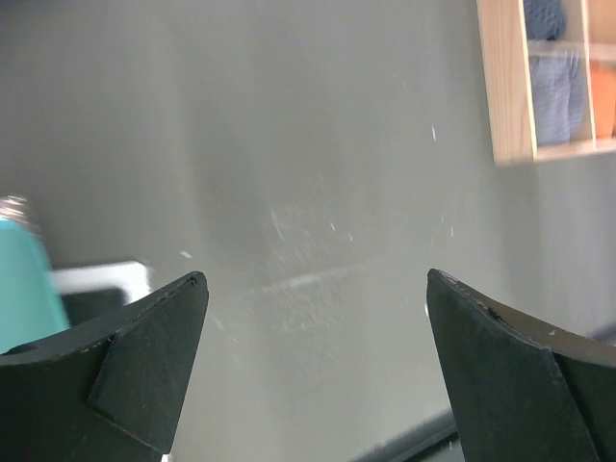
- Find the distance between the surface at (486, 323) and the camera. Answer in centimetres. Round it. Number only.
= 10
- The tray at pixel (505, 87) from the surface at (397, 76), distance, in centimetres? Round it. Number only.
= 13
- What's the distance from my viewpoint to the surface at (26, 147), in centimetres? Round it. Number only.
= 24
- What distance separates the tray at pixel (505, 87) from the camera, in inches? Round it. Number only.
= 16
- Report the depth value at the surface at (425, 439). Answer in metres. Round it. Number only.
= 0.40
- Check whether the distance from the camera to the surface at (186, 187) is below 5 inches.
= no
